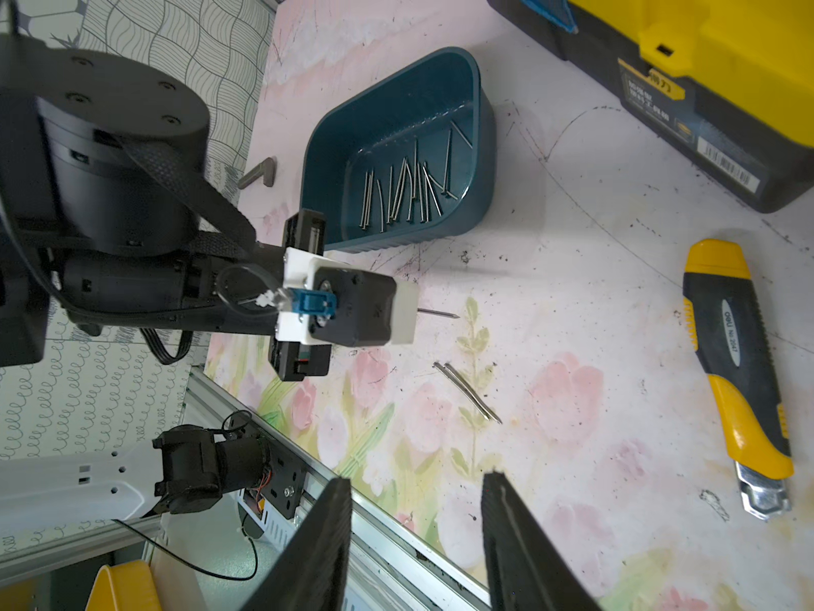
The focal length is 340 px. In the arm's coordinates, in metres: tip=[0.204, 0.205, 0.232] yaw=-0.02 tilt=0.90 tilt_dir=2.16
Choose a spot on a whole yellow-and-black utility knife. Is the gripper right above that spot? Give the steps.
Whole yellow-and-black utility knife: pixel (724, 319)
Going straight down, the gripper lands at: (580, 425)
Offset right in the picture ~ 0.093 m
Offset up in the picture ~ 0.066 m
Picture right, in the arm's axes = (cos(yaw), sin(yaw)) = (cos(-0.02), sin(-0.02)) = (1.000, -0.020)
Picture up, in the arm's axes = (-sin(yaw), cos(yaw)) = (0.020, 1.000)
Move = offset right * picture right + offset up * picture up = 0.093 * (1.000, -0.020) + 0.066 * (0.020, 1.000) = (0.094, 0.064) m
Goal = tip + move = (0.204, 0.205) + (0.094, 0.064) = (0.298, 0.269) m
Length of the move = sqrt(0.094**2 + 0.064**2) = 0.114 m
Lined up (within 0.02 m)? 0.114 >= 0.02, so no
